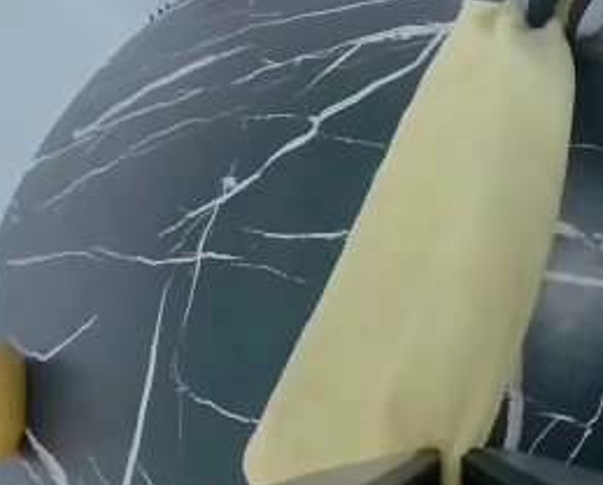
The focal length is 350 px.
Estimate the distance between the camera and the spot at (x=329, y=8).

Looks like 25.7 cm.

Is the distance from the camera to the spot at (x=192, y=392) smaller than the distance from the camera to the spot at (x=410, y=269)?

no

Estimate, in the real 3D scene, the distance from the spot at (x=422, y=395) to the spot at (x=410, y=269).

Best guess: 4.9 cm.

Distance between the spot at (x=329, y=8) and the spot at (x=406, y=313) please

Straight line: 24.7 cm.

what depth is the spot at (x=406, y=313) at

12.8 cm or so.

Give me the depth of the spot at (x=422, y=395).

Maybe 11.2 cm.

